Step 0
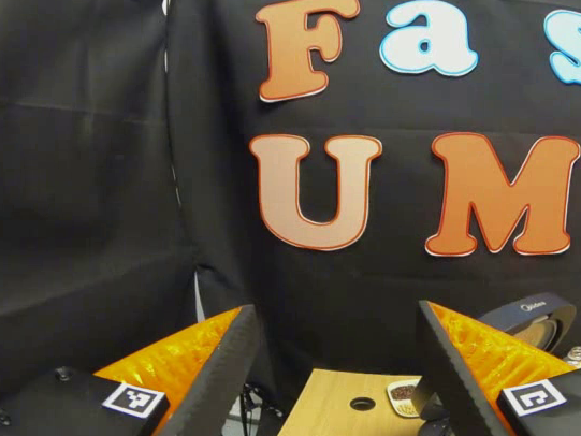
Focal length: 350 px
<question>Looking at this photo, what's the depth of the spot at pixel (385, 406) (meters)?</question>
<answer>0.653 m</answer>
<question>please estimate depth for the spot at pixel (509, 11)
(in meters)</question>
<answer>0.540 m</answer>
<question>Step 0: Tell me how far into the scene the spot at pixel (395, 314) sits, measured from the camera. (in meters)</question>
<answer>0.788 m</answer>
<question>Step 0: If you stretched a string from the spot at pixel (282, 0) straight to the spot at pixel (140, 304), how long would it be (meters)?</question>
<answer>0.920 m</answer>
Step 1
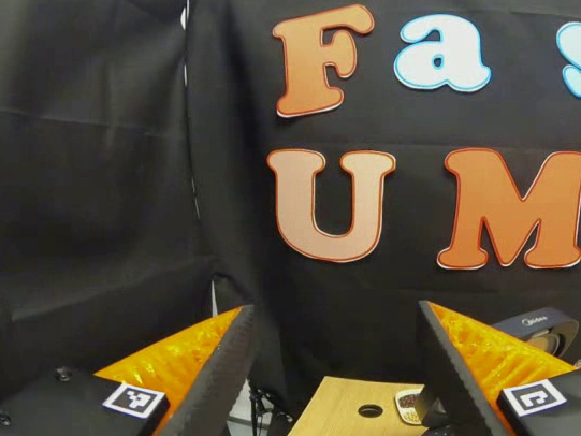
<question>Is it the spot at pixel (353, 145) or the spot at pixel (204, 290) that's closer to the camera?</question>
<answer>the spot at pixel (353, 145)</answer>
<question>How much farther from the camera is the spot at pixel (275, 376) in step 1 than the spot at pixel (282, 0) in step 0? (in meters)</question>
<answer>0.317 m</answer>
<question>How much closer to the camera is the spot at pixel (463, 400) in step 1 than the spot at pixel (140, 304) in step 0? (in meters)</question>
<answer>0.649 m</answer>
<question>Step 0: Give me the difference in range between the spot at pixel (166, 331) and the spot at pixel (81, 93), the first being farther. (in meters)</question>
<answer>0.229 m</answer>
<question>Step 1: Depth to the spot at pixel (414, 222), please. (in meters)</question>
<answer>0.724 m</answer>
